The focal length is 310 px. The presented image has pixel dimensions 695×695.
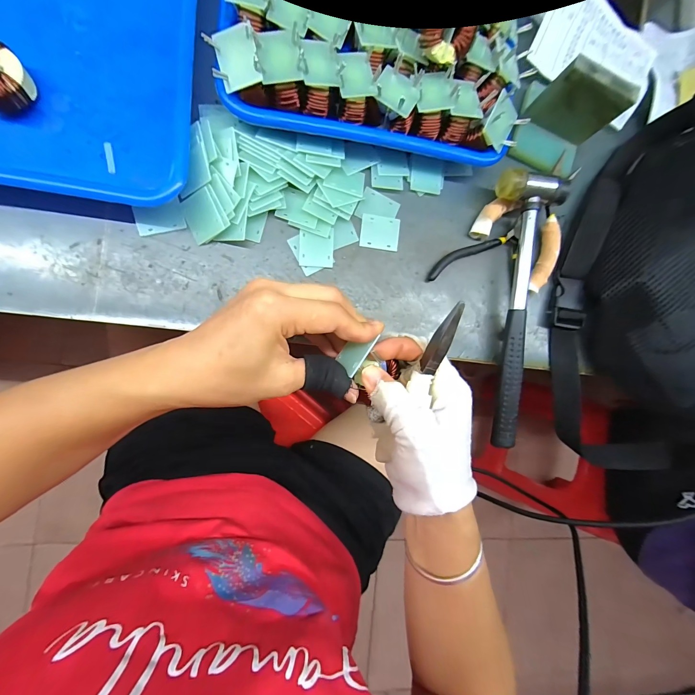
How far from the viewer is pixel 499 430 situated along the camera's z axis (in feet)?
0.923

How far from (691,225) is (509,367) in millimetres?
199

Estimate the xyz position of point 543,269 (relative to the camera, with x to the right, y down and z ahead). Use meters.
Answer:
(0.191, -0.076, 0.297)

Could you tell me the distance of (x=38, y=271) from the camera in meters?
0.227

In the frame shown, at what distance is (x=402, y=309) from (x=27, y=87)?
32.2 cm

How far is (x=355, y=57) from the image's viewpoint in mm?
230

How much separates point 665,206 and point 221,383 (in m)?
0.401

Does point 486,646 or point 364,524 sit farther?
point 364,524

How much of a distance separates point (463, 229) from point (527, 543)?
1250mm

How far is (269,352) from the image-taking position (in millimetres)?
172

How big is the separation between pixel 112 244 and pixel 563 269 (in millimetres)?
403

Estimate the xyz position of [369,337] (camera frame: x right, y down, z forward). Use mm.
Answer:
(15, -6, 200)

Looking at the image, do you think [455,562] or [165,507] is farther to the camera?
[165,507]

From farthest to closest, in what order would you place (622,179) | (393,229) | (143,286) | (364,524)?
(364,524) > (622,179) > (393,229) > (143,286)

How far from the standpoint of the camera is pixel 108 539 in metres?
0.277

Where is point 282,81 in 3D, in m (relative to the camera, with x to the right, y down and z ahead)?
(-0.047, -0.190, 0.218)

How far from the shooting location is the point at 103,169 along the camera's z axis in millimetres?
232

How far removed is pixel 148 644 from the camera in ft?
0.550

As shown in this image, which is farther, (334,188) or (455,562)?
(334,188)

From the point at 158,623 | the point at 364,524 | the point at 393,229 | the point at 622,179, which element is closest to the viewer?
the point at 158,623

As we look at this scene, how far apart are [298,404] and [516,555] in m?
1.133

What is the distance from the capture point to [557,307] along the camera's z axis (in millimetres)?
300

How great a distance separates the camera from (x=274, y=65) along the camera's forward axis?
0.705 ft
